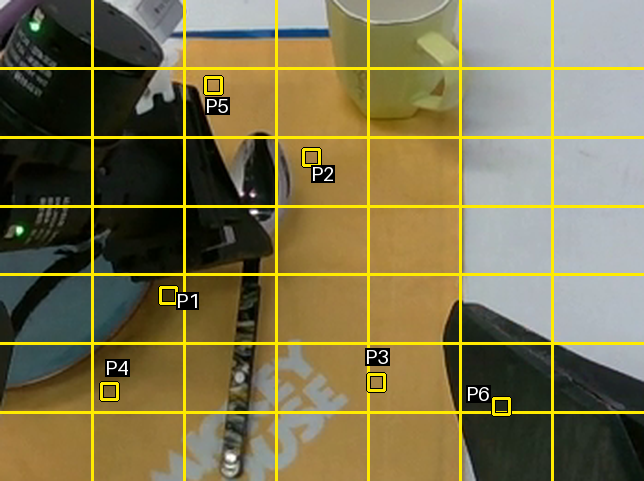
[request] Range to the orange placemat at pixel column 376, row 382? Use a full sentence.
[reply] The z-distance from the camera to the orange placemat at pixel column 376, row 382 is 442mm.
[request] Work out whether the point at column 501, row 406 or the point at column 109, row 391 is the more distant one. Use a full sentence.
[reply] Between the point at column 501, row 406 and the point at column 109, row 391, the object deeper in the scene is the point at column 109, row 391.
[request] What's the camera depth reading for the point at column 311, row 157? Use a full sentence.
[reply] The point at column 311, row 157 is at a depth of 524mm.
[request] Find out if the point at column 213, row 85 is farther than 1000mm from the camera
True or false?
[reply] False
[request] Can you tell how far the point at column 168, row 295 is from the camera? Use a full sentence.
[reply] From where the picture was taken, the point at column 168, row 295 is about 475mm away.
